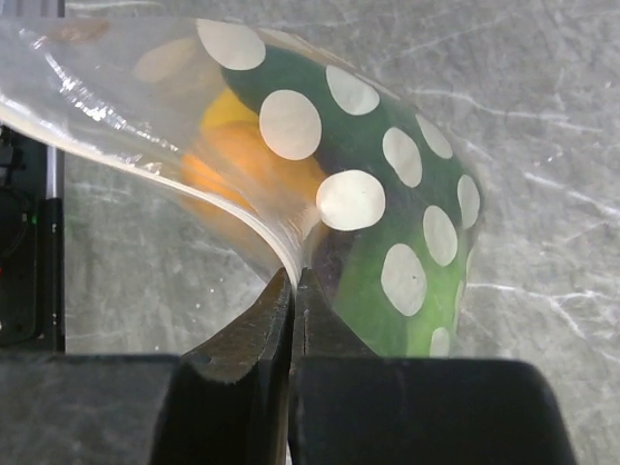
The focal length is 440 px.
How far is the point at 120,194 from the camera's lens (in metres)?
0.367

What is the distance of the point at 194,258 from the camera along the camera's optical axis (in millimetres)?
337

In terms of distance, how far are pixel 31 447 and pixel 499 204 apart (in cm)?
30.3

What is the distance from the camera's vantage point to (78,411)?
3.1 cm

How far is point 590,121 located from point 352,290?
0.779 ft

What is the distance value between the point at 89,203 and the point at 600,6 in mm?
425

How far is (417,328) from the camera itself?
0.183 metres

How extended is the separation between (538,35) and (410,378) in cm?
35.8

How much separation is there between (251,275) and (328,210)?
6.46 inches

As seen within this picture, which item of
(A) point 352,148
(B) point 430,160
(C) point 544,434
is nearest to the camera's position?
(C) point 544,434

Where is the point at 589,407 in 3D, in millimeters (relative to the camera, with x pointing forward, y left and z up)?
(256, -165, -103)

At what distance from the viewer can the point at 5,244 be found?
35.2 cm

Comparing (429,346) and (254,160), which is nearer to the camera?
(254,160)

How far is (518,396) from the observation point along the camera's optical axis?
0.031 m

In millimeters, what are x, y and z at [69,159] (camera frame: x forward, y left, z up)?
(388, 215, 65)

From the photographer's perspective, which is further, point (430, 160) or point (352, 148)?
point (430, 160)

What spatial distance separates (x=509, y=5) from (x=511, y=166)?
0.130 metres

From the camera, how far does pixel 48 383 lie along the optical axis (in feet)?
0.107

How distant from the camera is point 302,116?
0.180 m

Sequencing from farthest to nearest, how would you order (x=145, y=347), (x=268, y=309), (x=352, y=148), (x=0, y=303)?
(x=0, y=303), (x=145, y=347), (x=352, y=148), (x=268, y=309)

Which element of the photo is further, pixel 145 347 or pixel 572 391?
pixel 145 347

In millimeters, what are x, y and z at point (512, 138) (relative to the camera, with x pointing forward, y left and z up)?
(301, -141, 65)

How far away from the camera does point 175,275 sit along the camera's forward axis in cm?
33.8
